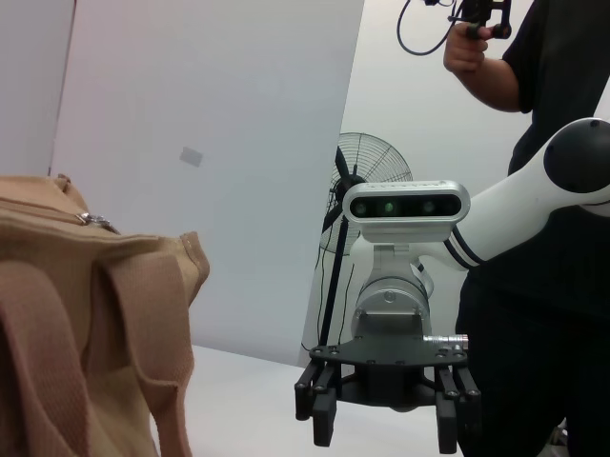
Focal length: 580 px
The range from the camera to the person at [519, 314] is 88.2 centimetres.
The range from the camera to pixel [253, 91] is 81.1 centimetres.
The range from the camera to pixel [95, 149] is 82.8 centimetres.
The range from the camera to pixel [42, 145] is 81.2 centimetres.
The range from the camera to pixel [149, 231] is 82.6 centimetres.
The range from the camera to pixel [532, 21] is 94.1 centimetres.
